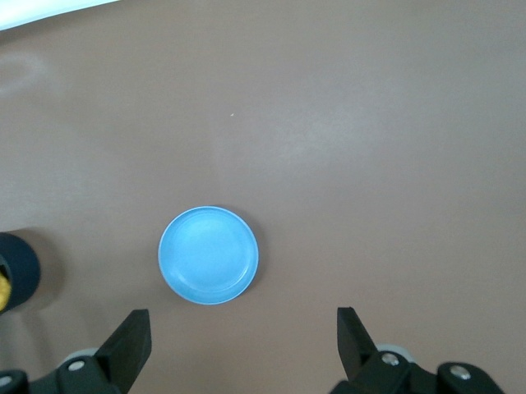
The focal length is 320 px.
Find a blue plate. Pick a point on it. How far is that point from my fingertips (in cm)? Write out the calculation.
Where the fingertips would meet: at (243, 313), depth: about 16.4 cm
Blue plate: at (209, 254), depth: about 63.7 cm
Forward = object depth - fingertip depth = 63.7 - 16.4 = 47.3 cm
Right of the fingertips: about -10.1 cm
Down from the fingertips: about 5.4 cm
Total distance = sqrt(forward^2 + right^2 + down^2) = sqrt(47.3^2 + (-10.1)^2 + 5.4^2) = 48.7 cm
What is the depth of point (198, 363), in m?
0.662
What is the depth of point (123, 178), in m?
0.640
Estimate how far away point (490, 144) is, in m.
0.622
